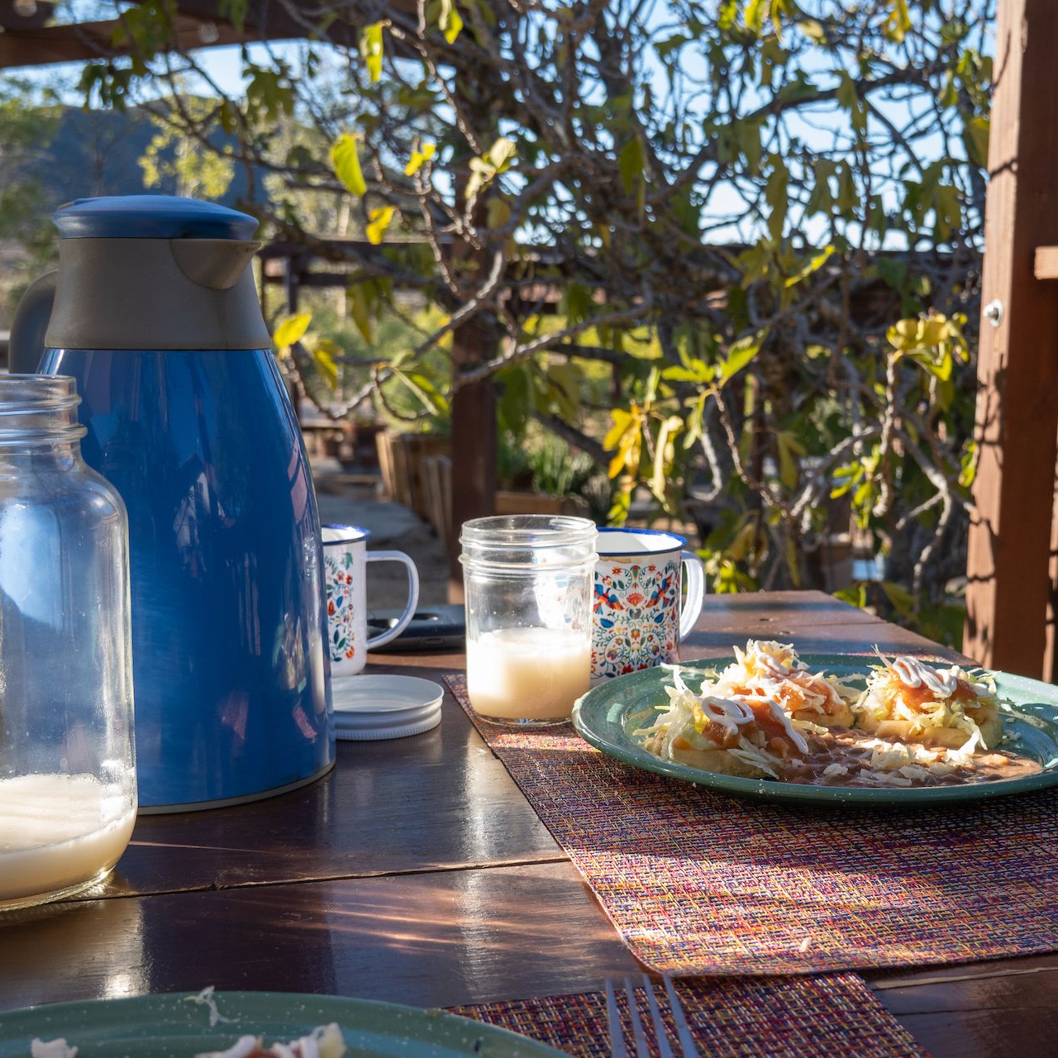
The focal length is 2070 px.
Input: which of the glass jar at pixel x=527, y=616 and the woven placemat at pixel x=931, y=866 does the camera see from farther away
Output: glass jar
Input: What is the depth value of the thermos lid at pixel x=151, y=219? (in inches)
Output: 36.5
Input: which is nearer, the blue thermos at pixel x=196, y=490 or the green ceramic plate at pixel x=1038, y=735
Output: blue thermos
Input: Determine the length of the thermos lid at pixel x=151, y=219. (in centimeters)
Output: 9.1
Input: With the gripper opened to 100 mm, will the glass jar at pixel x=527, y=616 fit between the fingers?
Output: Yes
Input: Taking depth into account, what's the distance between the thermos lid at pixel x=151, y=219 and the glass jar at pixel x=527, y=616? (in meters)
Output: 0.298
